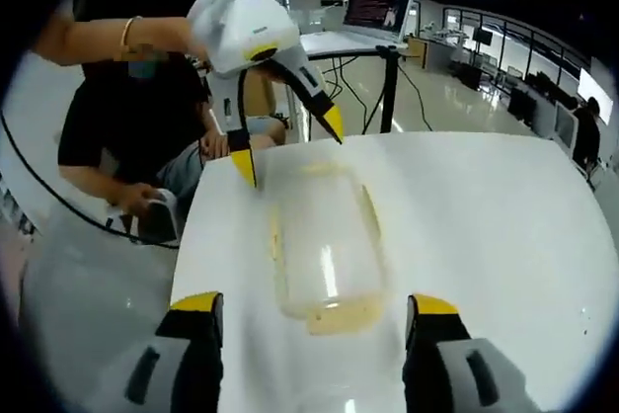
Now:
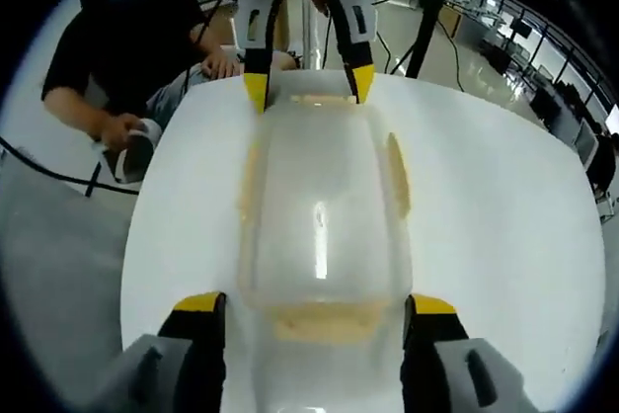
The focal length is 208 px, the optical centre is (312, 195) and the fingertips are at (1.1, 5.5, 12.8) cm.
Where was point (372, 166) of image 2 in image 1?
[354, 210]
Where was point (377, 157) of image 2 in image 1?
[358, 205]
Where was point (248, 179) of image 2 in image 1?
[272, 235]
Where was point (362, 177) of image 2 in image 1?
[348, 219]
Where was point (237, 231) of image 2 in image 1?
[272, 273]
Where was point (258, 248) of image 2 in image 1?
[287, 279]
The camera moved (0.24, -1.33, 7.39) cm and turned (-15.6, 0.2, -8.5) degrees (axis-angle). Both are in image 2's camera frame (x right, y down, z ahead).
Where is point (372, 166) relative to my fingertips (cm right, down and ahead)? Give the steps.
In image 1: (354, 210)
Lens distortion: too large to triangulate
Depth ≈ 16.5 cm
Right of the camera ≈ 4.9 cm
Down from the camera ≈ -2.4 cm
From the fingertips = (right, down, depth) - fingertips = (4.9, -2.4, 16.5) - (1.1, 5.5, 12.8) = (3.8, -7.9, 3.7) cm
Between the fingers? no
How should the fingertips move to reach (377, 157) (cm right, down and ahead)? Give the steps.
In image 1: (358, 205)
Lens distortion: small
With the camera's turn undone = (358, 205) rotated by (15.6, -0.2, 8.5) degrees = (360, 155)
Parallax in x = 360 - 377 = -17 px
Pixels from centre = 360 - 312 = 48 px
Depth = (focal length × move right - pixels from centre × move ahead) / parallax = (208 × 0.24 - 48 × 7.39) / (-17) = (49.92 - 354.72) / (-17) = -304.8 / (-17) = 17.9 cm
Right of the camera ≈ 5.9 cm
Down from the camera ≈ -3.4 cm
From the fingertips = (right, down, depth) - fingertips = (5.9, -3.4, 17.9) - (1.1, 5.5, 12.8) = (4.8, -8.9, 5.1) cm
Between the fingers? no
